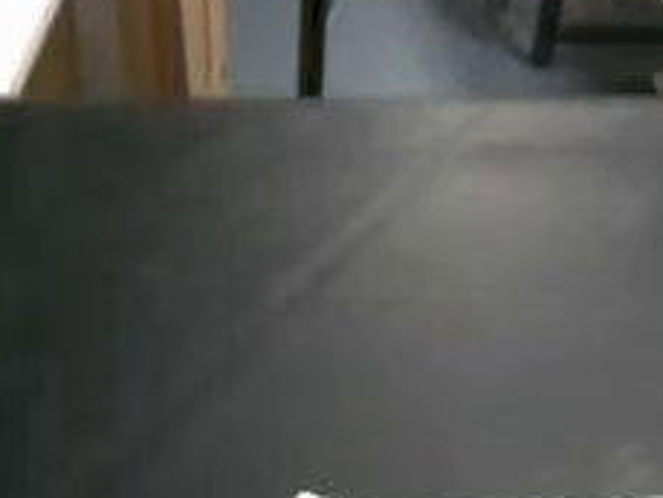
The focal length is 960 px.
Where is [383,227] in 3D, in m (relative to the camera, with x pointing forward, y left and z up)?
(0.340, -0.018, 0.007)

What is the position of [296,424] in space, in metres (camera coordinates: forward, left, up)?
(0.264, 0.010, -0.049)

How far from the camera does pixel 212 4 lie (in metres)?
1.74

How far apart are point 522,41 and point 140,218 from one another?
2211mm

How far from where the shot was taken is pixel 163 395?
0.27 metres

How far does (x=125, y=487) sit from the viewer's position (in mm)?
243

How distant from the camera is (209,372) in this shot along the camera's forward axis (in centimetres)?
27.9

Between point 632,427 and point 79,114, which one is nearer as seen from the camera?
point 632,427

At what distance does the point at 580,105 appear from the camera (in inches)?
16.47

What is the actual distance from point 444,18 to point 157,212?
2.29 metres

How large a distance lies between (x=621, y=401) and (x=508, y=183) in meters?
0.11

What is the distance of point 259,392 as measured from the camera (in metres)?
0.27

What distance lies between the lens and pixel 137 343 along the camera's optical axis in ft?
0.94

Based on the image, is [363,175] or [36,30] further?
[36,30]

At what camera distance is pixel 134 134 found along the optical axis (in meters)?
0.39

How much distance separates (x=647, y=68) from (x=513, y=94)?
0.36 m

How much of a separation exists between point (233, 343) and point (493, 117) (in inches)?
6.82

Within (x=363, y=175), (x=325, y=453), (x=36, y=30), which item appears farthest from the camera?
(x=36, y=30)

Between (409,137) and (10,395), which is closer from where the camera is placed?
(10,395)

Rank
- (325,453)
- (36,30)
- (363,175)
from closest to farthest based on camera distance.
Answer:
(325,453), (363,175), (36,30)

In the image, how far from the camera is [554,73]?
2272 mm

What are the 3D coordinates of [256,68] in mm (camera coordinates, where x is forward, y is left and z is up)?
(2263, 178, 417)
